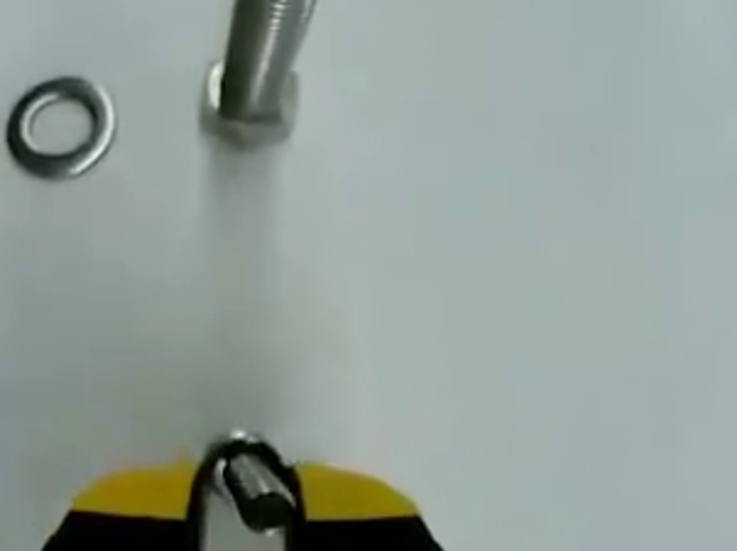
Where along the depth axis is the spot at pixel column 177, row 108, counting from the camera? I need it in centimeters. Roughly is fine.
15

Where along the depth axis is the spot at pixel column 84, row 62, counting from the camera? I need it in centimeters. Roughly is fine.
14

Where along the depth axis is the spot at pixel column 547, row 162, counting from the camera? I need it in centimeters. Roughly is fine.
20

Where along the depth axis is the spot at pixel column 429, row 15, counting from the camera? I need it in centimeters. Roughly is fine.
19

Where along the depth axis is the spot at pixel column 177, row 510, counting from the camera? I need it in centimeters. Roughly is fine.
8

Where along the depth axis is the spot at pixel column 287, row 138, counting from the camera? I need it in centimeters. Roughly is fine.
16

